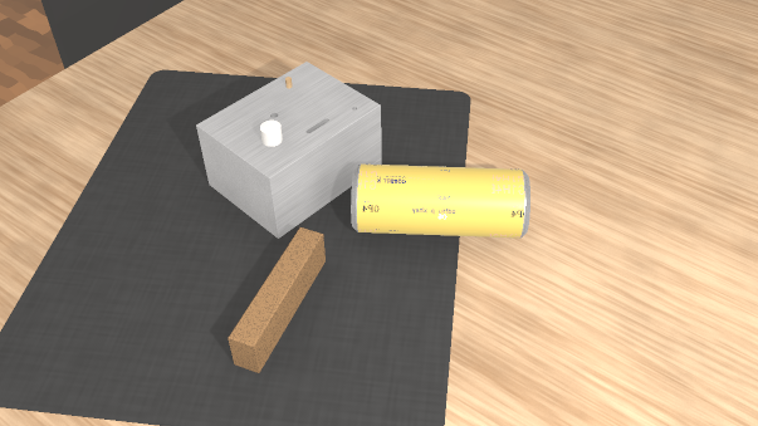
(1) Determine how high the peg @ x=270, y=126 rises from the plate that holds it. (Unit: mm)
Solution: 13
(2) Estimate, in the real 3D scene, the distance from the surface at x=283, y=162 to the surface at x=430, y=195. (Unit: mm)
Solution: 112
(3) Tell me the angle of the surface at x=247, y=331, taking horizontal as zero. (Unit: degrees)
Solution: 0
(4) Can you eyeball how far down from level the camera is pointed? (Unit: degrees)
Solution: 46
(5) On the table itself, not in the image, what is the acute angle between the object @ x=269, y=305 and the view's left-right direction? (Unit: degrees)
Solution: 68
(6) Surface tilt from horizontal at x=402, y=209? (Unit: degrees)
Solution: 61
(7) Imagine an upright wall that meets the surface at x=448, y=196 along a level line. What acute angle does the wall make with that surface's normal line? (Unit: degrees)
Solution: 37
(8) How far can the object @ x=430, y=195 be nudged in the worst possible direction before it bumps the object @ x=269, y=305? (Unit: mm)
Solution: 28
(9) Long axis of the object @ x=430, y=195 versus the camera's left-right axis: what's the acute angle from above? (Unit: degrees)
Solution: 4
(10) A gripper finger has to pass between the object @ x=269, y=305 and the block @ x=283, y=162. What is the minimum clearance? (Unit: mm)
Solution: 26
